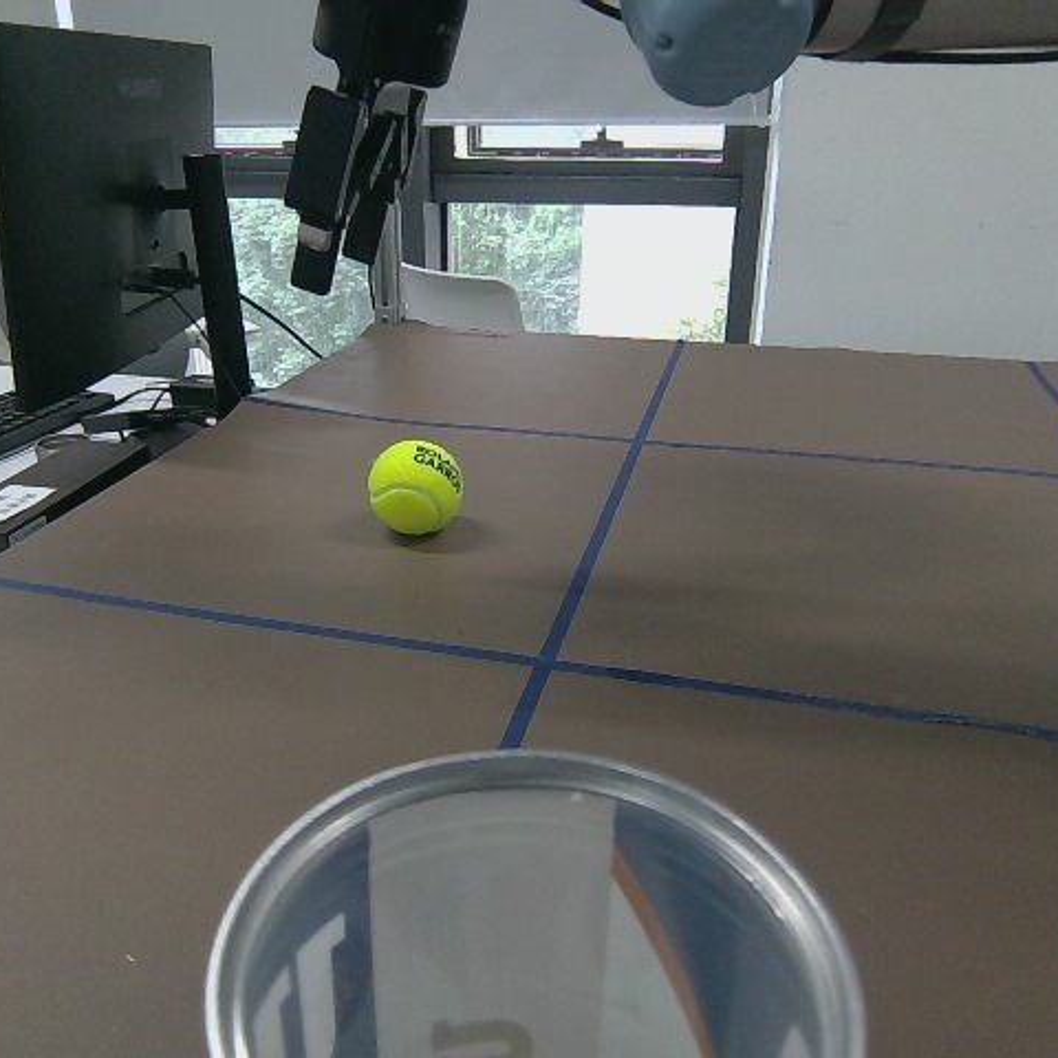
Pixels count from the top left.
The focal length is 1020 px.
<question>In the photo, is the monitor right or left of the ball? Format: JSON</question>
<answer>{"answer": "left"}</answer>
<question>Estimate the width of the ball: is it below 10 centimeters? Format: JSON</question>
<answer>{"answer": true}</answer>
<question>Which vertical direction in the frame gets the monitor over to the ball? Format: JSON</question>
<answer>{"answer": "down"}</answer>
